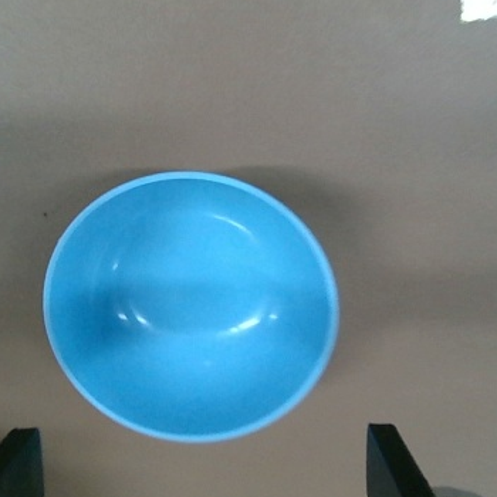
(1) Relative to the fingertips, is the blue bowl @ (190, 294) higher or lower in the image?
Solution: Higher.
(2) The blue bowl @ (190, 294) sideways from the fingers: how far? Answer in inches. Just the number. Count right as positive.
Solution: -0.7
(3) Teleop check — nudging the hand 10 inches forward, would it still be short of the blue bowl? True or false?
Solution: False.
